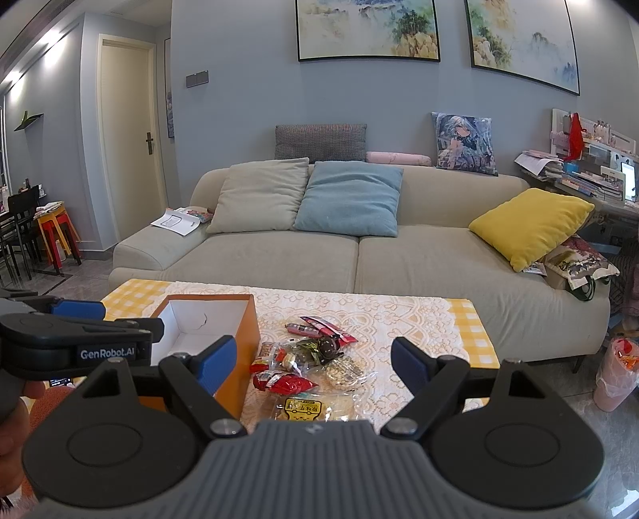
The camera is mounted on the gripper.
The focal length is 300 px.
the orange box at pixel 245,344 or the yellow-labelled pack at pixel 306,409 nearer to camera Answer: The yellow-labelled pack.
Please estimate how far the orange box at pixel 245,344 lies from the point at 443,172. Use m. Round it. Answer: About 1.3m.
Depth order question: does the point at 316,197 come after the point at 145,48 going away from the camera? Yes or no? Answer: No.
distance from the point at 244,331 to the yellow-labelled pack at pixel 306,409, in m? Round it. Answer: About 0.2m.
Report the depth value at the point at 443,172. Use m. Round it. Answer: About 1.4m.
